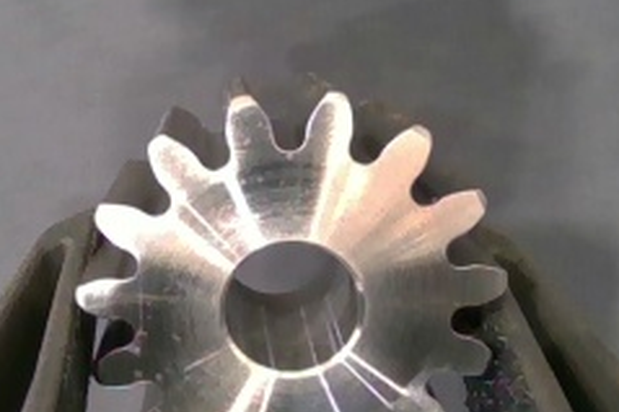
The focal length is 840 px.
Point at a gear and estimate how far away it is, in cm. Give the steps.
Location: (332, 335)
Edge pixels: (145, 377), (460, 192)
Apparent span = √((460 - 145)² + (377 - 192)²) = 365 px
Actual span ≈ 4.2 cm
Depth = focal length · actual span / apparent span = 840 · 4.2 / 365 = 9.7 cm
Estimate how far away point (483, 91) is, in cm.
15.2
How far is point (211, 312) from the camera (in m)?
0.099
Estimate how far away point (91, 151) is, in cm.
16.7
